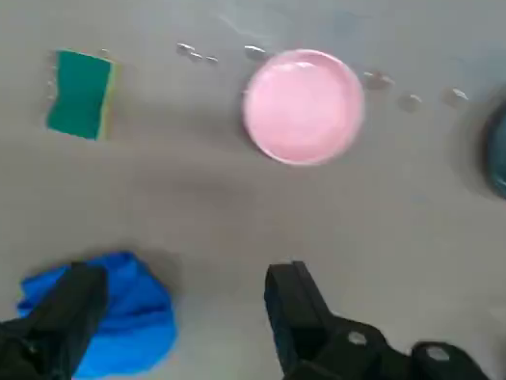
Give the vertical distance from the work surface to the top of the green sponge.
1.7 centimeters.
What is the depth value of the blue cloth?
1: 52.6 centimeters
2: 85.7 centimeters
1
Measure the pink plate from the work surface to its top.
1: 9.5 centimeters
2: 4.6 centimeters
2
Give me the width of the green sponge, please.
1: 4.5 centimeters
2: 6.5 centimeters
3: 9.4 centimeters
2
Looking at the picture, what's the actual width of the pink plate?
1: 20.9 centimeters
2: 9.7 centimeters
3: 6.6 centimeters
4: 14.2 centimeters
4
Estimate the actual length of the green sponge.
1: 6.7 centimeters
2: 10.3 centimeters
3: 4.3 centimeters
2
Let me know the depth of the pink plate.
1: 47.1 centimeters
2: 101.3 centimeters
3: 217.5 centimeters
1
